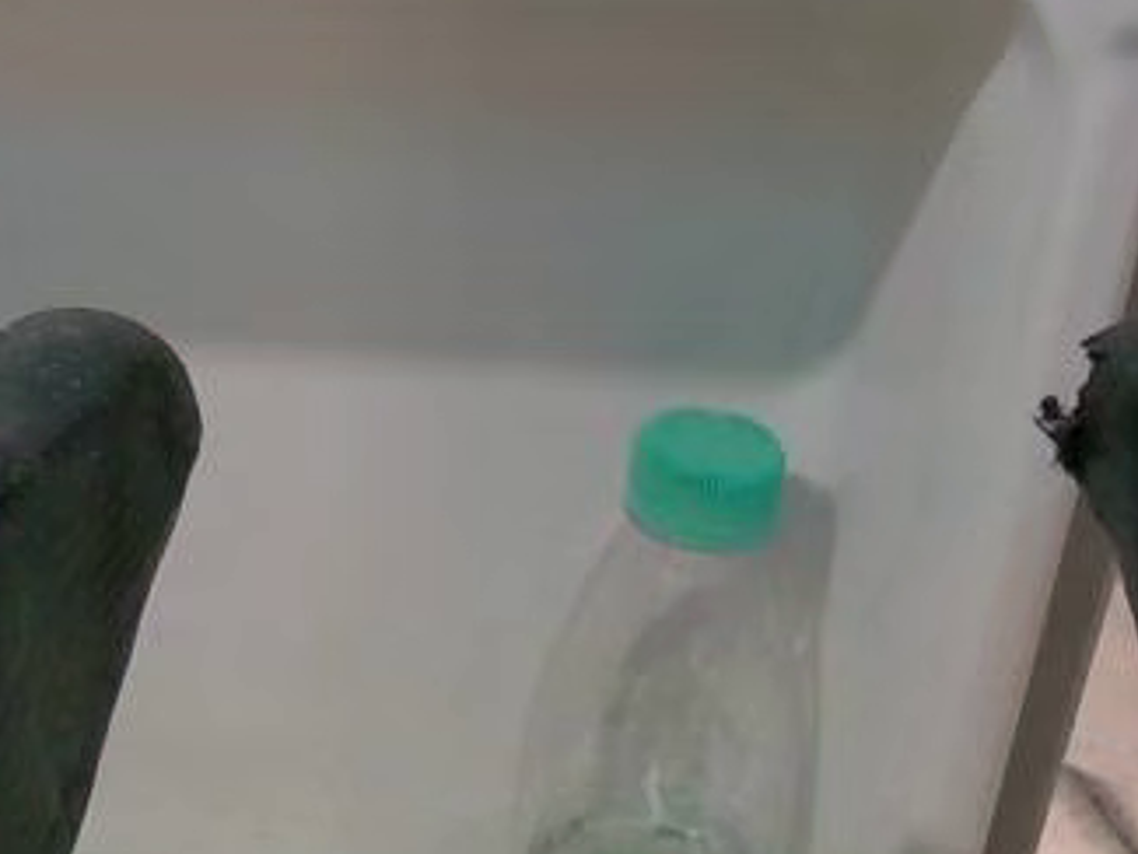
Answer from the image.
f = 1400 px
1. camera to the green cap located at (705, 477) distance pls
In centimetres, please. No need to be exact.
Roughly 25 cm.
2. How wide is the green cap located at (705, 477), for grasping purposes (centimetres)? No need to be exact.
Something like 3 cm.
